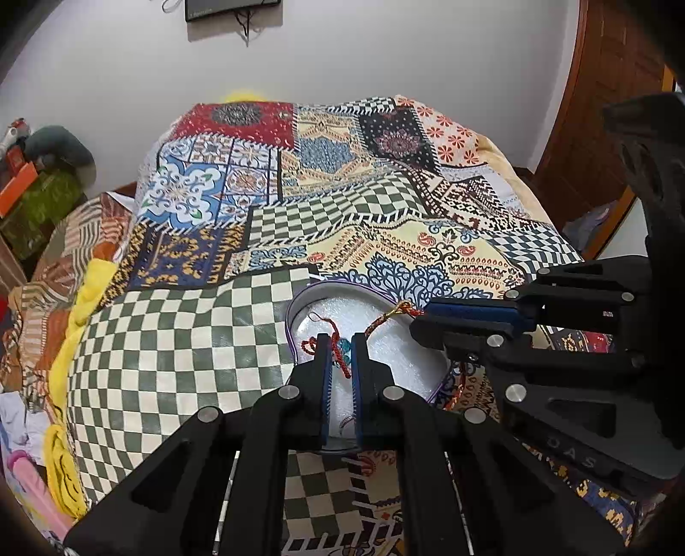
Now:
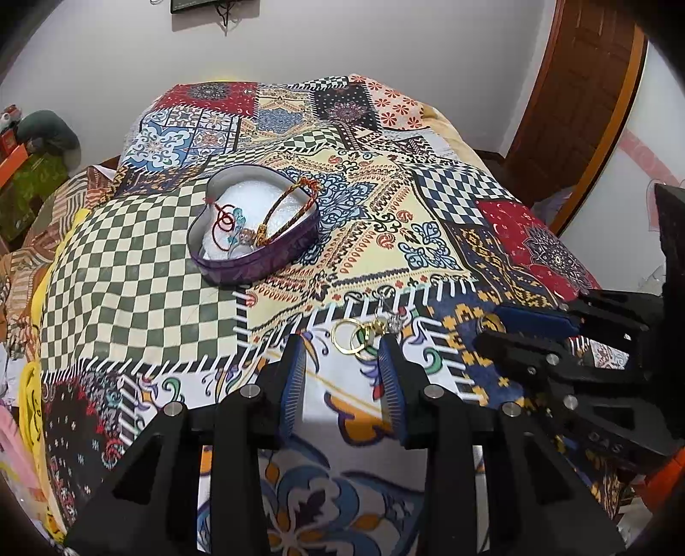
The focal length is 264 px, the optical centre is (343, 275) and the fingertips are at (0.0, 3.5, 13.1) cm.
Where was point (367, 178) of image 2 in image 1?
[477, 281]
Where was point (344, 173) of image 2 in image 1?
[443, 264]
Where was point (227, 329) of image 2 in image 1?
[344, 503]
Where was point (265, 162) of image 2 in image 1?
[344, 248]
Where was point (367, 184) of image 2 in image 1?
[481, 294]
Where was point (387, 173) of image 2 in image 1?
[500, 277]
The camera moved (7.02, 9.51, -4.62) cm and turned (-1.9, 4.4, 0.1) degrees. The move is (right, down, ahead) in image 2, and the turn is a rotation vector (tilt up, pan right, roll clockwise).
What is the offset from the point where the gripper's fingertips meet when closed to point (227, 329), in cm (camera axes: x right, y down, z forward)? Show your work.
In image 1: (344, 503)
Lens distortion: too large to triangulate
Estimated depth: about 16.3 cm
Right of the camera: about -7.9 cm
Down from the camera: about 3.6 cm
Offset = (right, down, depth) - fingertips = (-7.9, 3.6, 16.3) - (0.0, 3.5, 13.1) = (-7.9, 0.1, 3.2) cm
Would closing now pinch that exact spot? no
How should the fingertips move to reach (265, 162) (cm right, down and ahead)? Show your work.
In image 1: (344, 248)
Lens distortion: too large to triangulate
Estimated depth: about 26.0 cm
Right of the camera: about -8.5 cm
Down from the camera: about -12.4 cm
Offset = (right, down, depth) - fingertips = (-8.5, -12.4, 26.0) - (0.0, 3.5, 13.1) = (-8.5, -15.9, 12.9) cm
Would closing now pinch that exact spot? no
